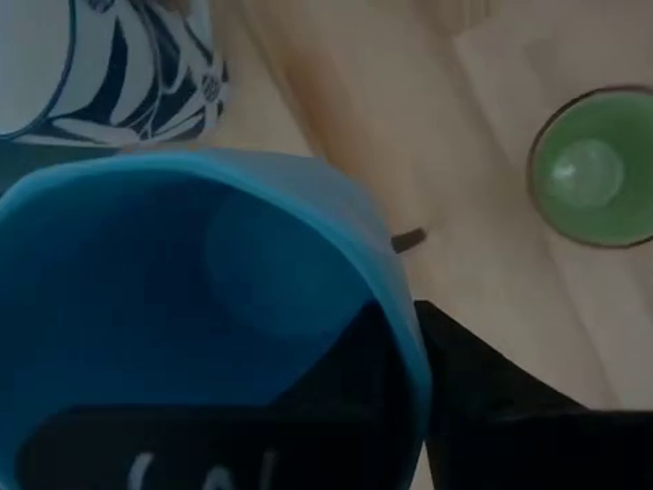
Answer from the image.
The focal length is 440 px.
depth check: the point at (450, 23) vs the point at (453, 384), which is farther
the point at (450, 23)

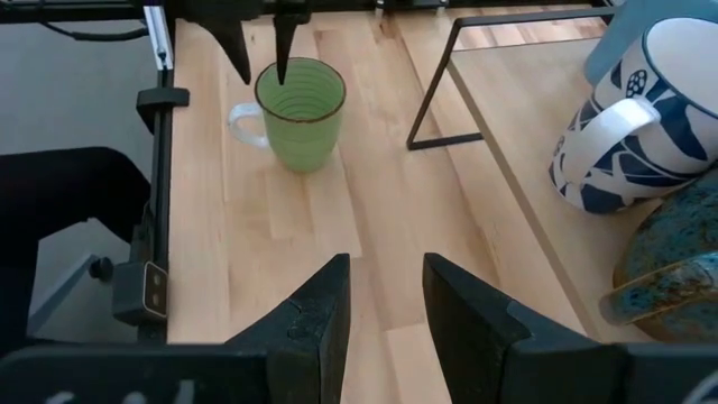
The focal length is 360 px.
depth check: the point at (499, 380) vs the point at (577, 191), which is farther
the point at (577, 191)

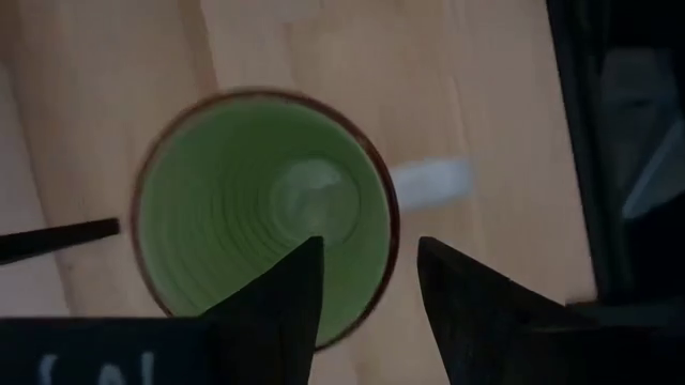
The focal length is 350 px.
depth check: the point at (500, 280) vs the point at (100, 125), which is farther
the point at (100, 125)

